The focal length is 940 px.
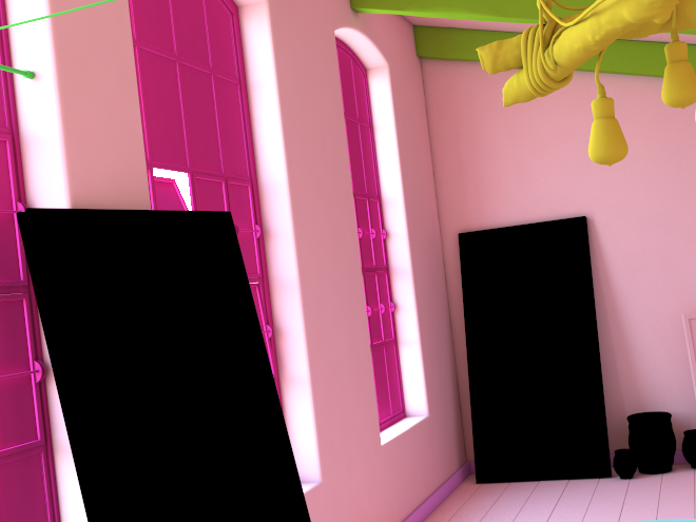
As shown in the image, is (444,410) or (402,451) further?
(444,410)

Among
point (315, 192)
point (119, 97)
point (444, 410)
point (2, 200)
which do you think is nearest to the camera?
point (2, 200)

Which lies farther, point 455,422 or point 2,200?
point 455,422

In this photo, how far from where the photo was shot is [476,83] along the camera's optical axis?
27.8 ft

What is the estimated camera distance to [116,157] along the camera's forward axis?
3.83m

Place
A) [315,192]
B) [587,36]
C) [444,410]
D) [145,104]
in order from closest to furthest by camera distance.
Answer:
[587,36] → [145,104] → [315,192] → [444,410]

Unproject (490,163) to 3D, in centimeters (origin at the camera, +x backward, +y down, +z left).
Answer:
(-843, -88, -129)

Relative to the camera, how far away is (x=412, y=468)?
7.00m

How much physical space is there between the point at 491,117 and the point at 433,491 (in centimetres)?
335

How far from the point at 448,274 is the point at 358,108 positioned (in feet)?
6.37

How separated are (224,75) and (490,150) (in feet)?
12.2

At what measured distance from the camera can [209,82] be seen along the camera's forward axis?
514 cm

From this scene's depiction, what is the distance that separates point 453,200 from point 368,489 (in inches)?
131

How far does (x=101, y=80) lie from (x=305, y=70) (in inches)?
89.3

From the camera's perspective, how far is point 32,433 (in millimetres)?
3487

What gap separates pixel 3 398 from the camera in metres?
3.37

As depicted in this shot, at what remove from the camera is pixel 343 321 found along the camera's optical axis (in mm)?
6004

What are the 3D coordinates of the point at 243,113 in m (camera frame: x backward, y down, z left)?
(-5.47, -0.86, 0.61)

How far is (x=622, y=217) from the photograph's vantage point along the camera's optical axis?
26.3 ft

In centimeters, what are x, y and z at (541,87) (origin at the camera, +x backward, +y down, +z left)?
(-260, -48, -54)

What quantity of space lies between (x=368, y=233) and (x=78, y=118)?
384cm

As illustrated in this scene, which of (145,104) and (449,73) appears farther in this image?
(449,73)

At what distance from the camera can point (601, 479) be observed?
766 cm
